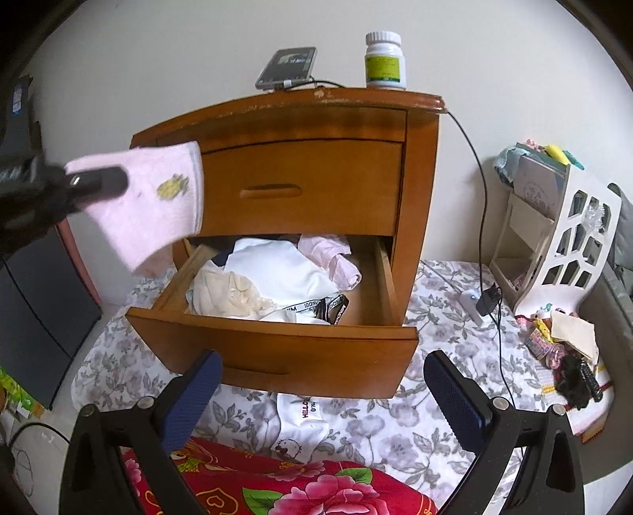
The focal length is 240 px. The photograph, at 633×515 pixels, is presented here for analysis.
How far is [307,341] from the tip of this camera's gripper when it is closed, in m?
0.11

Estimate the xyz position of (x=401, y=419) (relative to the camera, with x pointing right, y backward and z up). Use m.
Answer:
(0.153, -0.387, -0.264)

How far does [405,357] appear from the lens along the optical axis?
24.0 centimetres

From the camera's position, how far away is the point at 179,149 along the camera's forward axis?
12.8 cm

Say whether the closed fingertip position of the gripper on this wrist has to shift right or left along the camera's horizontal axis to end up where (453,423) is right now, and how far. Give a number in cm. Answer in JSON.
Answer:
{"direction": "right", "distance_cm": 5.4}

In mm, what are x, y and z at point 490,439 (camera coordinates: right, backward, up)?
(53, -49, -50)

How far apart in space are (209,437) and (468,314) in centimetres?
68.5

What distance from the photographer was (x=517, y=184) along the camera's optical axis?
20.23 inches

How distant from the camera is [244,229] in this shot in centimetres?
38.7

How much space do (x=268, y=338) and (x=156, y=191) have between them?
17.4 centimetres

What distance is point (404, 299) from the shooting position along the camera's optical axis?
1.436ft

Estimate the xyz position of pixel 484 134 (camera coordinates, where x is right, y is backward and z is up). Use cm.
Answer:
(48.8, -50.7, 43.3)

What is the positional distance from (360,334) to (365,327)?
0.01 meters

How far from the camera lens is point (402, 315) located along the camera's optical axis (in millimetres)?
462

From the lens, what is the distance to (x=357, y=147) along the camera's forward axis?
0.29 meters

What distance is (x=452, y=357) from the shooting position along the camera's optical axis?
0.48 metres

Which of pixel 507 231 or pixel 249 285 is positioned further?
pixel 507 231

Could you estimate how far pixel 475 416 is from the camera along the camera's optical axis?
6.3 centimetres

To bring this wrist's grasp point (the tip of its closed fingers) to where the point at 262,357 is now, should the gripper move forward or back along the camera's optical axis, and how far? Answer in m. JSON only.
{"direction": "forward", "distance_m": 0.137}

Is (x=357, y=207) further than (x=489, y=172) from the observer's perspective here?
No

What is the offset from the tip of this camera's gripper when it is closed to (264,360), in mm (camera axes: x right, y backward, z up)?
(-69, -142, -60)

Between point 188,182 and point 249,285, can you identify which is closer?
point 188,182

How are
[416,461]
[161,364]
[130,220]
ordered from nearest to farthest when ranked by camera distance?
[130,220] → [416,461] → [161,364]

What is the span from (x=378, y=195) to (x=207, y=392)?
32.3 centimetres

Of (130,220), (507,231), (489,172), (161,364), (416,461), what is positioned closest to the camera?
(130,220)

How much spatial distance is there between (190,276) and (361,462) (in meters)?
0.46

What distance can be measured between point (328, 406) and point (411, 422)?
0.543 ft
